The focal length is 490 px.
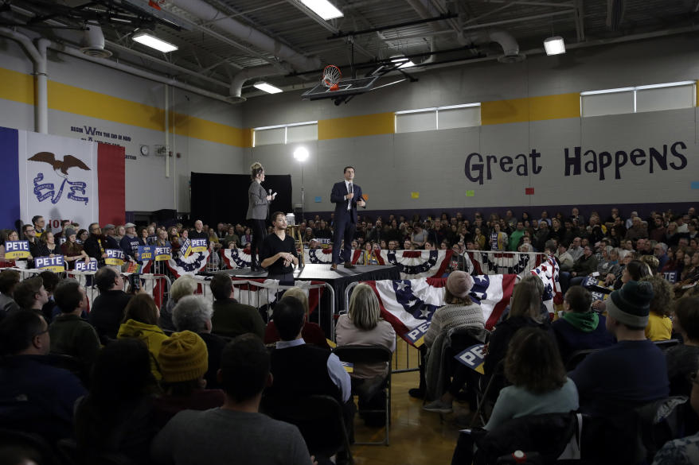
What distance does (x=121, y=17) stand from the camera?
968cm

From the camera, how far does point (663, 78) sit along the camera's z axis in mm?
12770

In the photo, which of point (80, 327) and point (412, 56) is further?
point (412, 56)

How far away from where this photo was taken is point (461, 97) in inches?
598

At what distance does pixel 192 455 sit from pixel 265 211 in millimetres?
5958

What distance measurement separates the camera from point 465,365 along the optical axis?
3430 mm

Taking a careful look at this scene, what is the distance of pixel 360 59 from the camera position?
1589 cm

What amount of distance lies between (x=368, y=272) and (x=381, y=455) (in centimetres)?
411

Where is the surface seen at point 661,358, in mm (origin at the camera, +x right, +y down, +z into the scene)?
(1409, 572, 2180)

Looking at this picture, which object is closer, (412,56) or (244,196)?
(412,56)

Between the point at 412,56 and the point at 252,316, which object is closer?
the point at 252,316

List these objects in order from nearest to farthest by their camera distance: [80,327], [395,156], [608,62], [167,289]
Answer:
[80,327] < [167,289] < [608,62] < [395,156]

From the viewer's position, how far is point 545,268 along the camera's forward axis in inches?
284

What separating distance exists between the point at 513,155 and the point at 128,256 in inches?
423

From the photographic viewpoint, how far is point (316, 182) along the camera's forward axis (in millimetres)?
17527

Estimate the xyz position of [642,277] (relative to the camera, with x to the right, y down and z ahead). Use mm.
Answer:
(2457, 374, 4056)

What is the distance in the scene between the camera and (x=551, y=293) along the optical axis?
268 inches

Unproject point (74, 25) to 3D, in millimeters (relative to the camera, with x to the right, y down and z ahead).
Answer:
(-6851, -5158, 12272)

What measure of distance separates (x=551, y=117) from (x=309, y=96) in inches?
275

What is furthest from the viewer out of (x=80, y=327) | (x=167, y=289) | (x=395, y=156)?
(x=395, y=156)

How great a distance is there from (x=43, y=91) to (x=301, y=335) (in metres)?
12.8

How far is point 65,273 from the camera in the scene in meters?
7.45

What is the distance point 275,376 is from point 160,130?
606 inches
